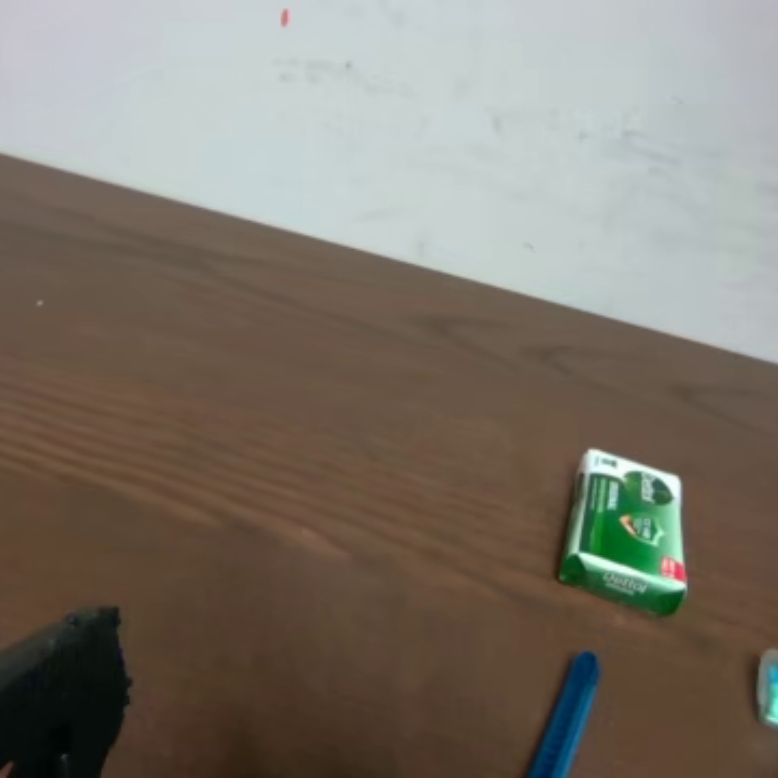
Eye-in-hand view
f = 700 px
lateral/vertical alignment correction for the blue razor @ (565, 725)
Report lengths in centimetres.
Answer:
5 cm to the right and 16 cm down.
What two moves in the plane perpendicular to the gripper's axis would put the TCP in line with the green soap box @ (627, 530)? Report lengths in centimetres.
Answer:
9 cm to the right and 14 cm down.
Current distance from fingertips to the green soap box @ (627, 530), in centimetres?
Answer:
27 cm.
